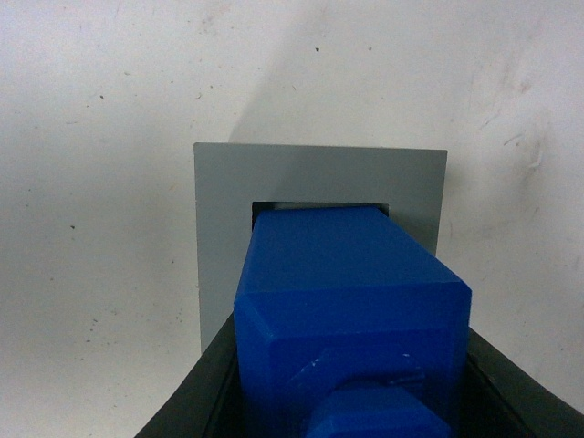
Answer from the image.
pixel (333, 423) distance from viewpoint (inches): 2
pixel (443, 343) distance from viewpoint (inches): 3
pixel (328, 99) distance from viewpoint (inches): 8
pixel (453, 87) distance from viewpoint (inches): 8
